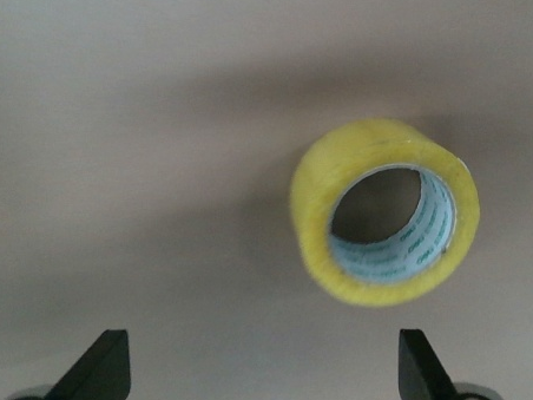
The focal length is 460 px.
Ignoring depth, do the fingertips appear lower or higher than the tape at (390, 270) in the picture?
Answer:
lower
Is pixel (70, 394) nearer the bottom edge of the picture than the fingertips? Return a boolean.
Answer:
true
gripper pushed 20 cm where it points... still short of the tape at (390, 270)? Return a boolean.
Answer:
false
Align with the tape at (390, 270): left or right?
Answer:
right
